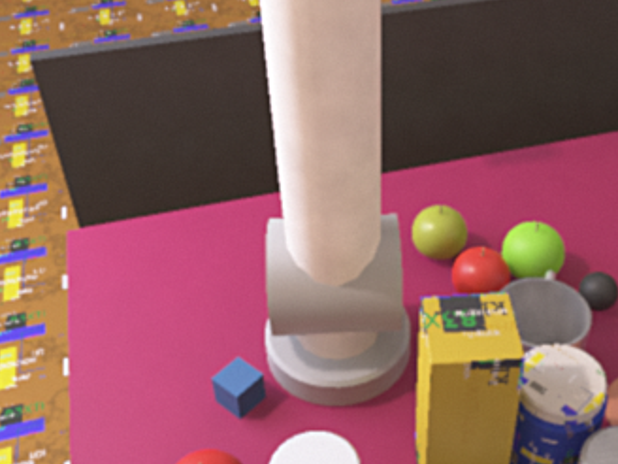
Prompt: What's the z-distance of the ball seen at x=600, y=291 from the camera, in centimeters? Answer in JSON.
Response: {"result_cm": 85.4}

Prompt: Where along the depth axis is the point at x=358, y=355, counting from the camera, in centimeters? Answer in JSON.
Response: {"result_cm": 81.3}

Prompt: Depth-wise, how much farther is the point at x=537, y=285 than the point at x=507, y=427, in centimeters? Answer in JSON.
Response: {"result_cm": 17.6}

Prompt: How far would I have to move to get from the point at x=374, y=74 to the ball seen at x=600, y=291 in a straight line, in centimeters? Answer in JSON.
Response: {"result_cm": 39.3}

